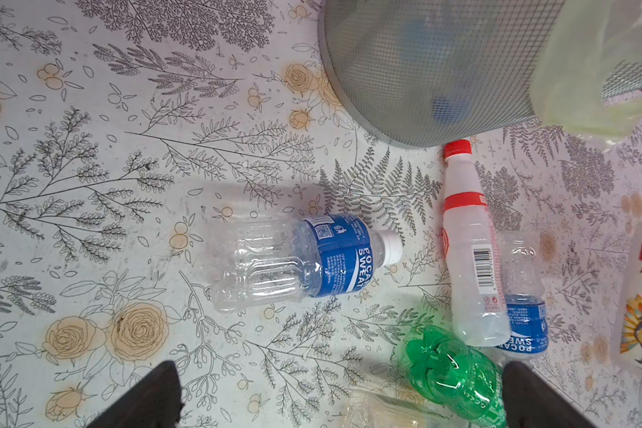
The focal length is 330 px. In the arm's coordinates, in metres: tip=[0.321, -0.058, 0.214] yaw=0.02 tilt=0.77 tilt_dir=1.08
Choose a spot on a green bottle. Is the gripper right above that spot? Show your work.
Green bottle: pixel (454, 375)
Going straight down, the gripper lands at: (232, 300)
Gap right in the picture ~ 0.190 m
Gap up in the picture ~ -0.066 m
Picture right, in the arm's axes = (cos(yaw), sin(yaw)) = (cos(0.02), sin(0.02)) = (1.000, 0.020)
Picture up, in the arm's axes = (-sin(yaw), cos(yaw)) = (-0.020, 1.000)
Move = gap right * picture right + gap up * picture up = 0.190 * (1.000, 0.020) + (-0.066) * (-0.020, 1.000) = (0.191, -0.062) m
New position = tip + move = (0.321, -0.058) + (0.191, -0.062) = (0.512, -0.120) m
Length of the move = sqrt(0.191**2 + (-0.062)**2) = 0.201 m
Lined up (within 0.02 m)? 0.201 >= 0.02, so no
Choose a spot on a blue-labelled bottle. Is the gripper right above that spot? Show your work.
Blue-labelled bottle: pixel (277, 260)
Going straight down, the gripper lands at: (232, 300)
Gap right in the picture ~ 0.037 m
Gap up in the picture ~ 0.030 m
Picture right, in the arm's axes = (cos(yaw), sin(yaw)) = (cos(0.02), sin(0.02)) = (1.000, 0.020)
Picture up, in the arm's axes = (-sin(yaw), cos(yaw)) = (-0.020, 1.000)
Move = gap right * picture right + gap up * picture up = 0.037 * (1.000, 0.020) + 0.030 * (-0.020, 1.000) = (0.036, 0.031) m
New position = tip + move = (0.321, -0.058) + (0.036, 0.031) = (0.357, -0.027) m
Length of the move = sqrt(0.036**2 + 0.031**2) = 0.048 m
Lined up (within 0.02 m)? 0.048 >= 0.02, so no
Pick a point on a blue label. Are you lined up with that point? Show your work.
Blue label: pixel (339, 231)
Going straight down, the gripper lands at: (232, 300)
Gap right in the picture ~ 0.071 m
Gap up in the picture ~ 0.052 m
Picture right, in the arm's axes = (cos(yaw), sin(yaw)) = (cos(0.02), sin(0.02)) = (1.000, 0.020)
Picture up, in the arm's axes = (-sin(yaw), cos(yaw)) = (-0.020, 1.000)
Move = gap right * picture right + gap up * picture up = 0.071 * (1.000, 0.020) + 0.052 * (-0.020, 1.000) = (0.070, 0.053) m
New position = tip + move = (0.321, -0.058) + (0.070, 0.053) = (0.391, -0.005) m
Length of the move = sqrt(0.070**2 + 0.053**2) = 0.088 m
Lined up (within 0.02 m)? 0.088 >= 0.02, so no
